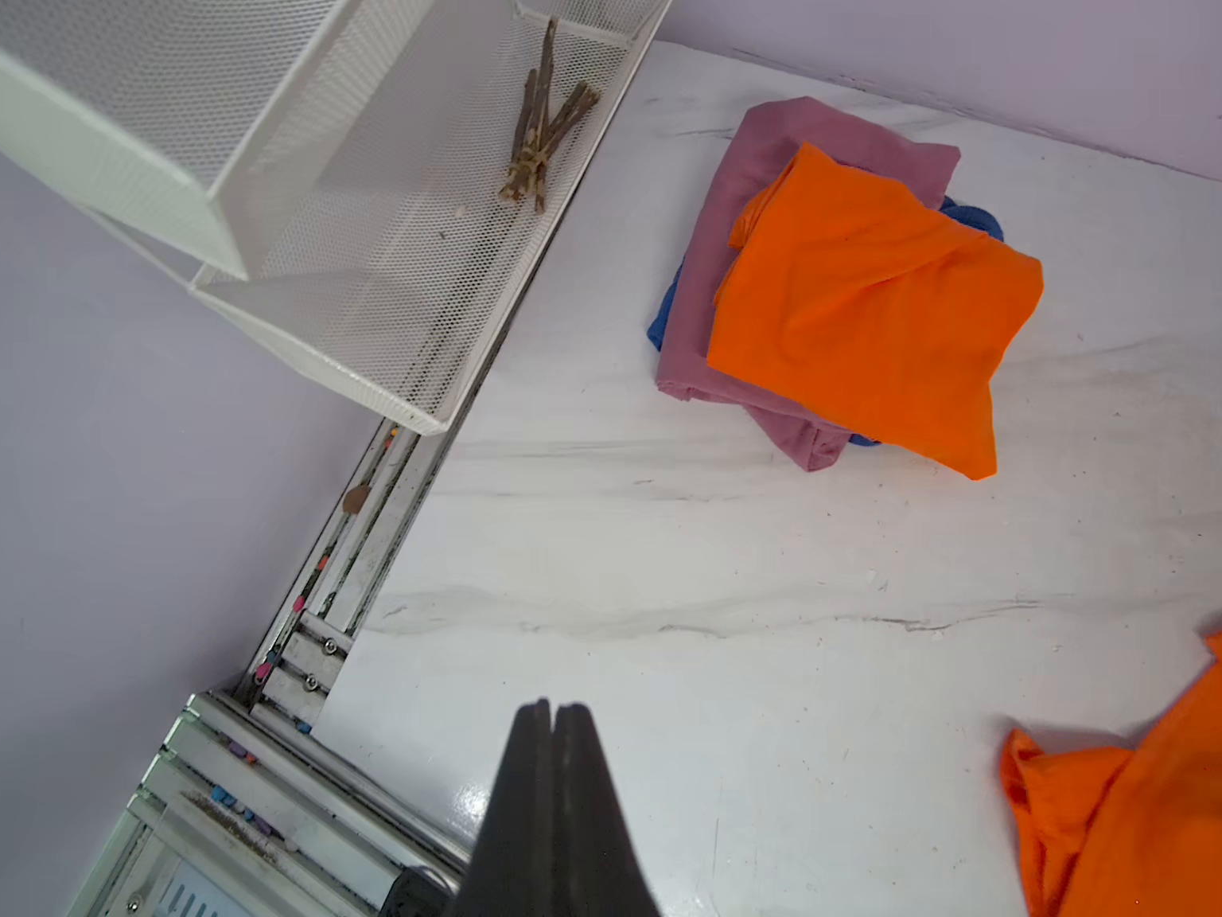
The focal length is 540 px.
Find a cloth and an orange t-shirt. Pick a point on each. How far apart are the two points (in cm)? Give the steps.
Cloth: pixel (1191, 825), depth ≈ 33.4 cm
Orange t-shirt: pixel (873, 302), depth ≈ 37.3 cm
Gap across the image ≈ 36.2 cm
Depth gap = 37.3 - 33.4 = 3.9 cm
Straight-line distance = √(gap across the image² + depth gap²) = √(36.2² + 3.9²) = 36.4 cm
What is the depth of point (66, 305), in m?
0.245
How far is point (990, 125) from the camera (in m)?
0.495
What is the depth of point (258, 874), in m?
0.392
